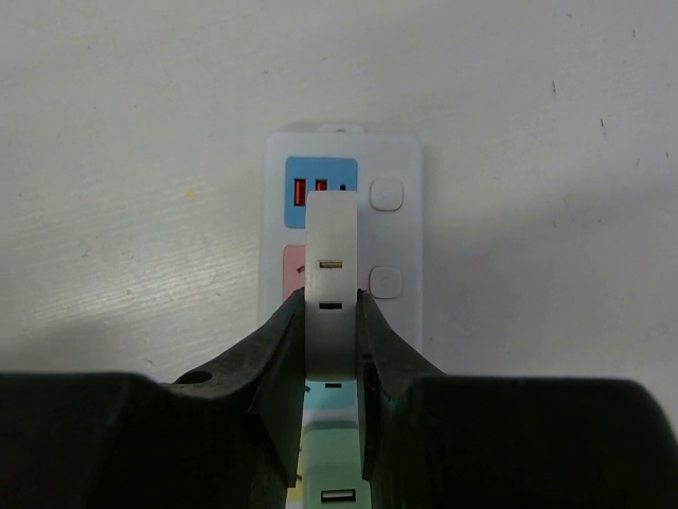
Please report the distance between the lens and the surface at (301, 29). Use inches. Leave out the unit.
9.0
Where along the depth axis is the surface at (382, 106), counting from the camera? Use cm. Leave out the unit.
23.0
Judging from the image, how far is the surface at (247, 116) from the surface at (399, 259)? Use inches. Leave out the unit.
4.5
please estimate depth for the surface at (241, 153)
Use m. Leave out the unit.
0.223
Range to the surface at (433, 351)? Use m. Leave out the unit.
0.226
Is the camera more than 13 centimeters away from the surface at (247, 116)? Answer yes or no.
yes
